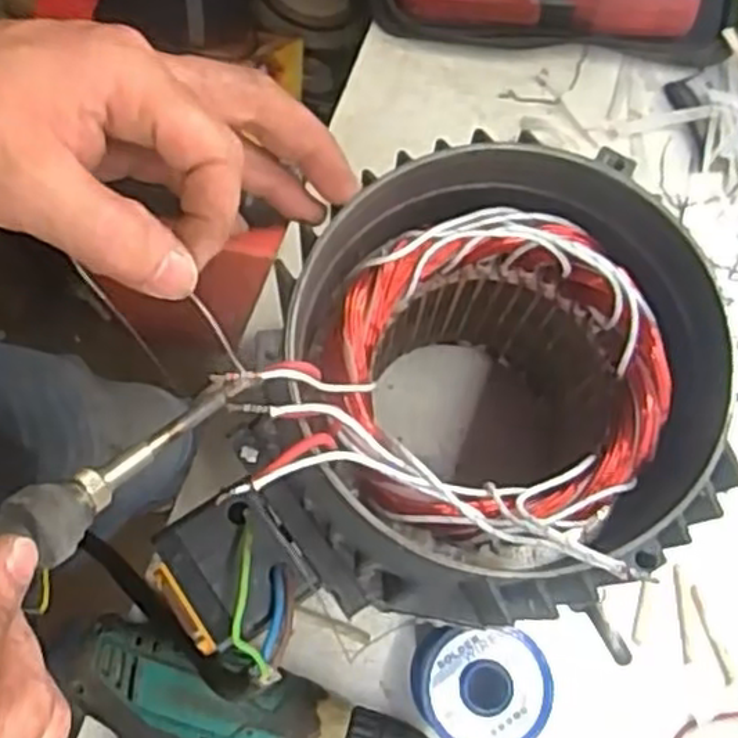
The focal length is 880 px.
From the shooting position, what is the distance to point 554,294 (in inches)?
15.13

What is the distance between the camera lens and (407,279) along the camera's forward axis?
0.36 meters

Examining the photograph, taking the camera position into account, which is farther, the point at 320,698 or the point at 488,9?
the point at 488,9

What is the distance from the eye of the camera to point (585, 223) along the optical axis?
0.35 m

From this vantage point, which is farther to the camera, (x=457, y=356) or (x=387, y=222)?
(x=457, y=356)

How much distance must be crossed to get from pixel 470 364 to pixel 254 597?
0.23m

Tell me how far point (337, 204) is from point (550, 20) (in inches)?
11.77

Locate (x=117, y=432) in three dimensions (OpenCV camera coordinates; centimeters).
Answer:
(-20.2, 5.1, 70.6)

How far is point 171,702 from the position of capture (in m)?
0.43

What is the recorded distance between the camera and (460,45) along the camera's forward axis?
587 mm

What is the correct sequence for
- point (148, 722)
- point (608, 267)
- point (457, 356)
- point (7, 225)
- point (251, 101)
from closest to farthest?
point (7, 225), point (251, 101), point (608, 267), point (148, 722), point (457, 356)

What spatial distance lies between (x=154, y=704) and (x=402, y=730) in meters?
0.13

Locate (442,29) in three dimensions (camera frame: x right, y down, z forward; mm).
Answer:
(47, -217, 580)

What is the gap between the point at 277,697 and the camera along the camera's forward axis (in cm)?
43.6

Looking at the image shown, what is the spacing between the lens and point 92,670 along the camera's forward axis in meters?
0.43

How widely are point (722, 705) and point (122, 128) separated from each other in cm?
42.8

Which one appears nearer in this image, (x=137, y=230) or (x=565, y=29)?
(x=137, y=230)

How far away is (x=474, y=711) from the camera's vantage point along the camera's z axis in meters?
0.42

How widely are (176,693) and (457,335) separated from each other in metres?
0.23

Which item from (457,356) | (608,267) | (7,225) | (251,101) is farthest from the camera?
(457,356)

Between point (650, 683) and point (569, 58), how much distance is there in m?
0.39

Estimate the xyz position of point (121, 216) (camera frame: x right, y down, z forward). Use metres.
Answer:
(-0.074, -0.046, 0.267)

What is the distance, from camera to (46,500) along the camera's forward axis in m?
0.24
